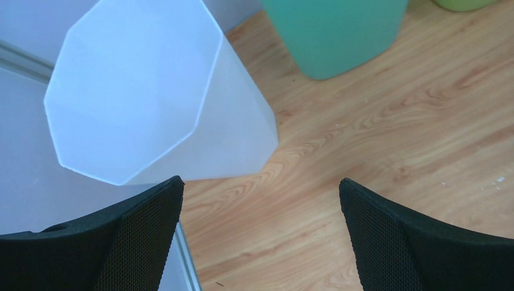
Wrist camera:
How far past the fingertips, in the pointing direction, is the teal container at column 336, row 33 in centimetres? Roughly is fine. Spell it out. Answer: Twenty-five centimetres
Quick one: lateral offset from the jaws to the teal container at column 336, row 33 in centimetres? Roughly is fine. Spell it out. Answer: Right by nine centimetres
How far is the white container at column 159, row 113 in front of your fingers, counting only the gripper's forward direction in centimetres? Roughly is fine. Spell it out. Answer: Twenty-four centimetres
In this picture, the white container at column 159, row 113 is left of the gripper or right? Answer: Left
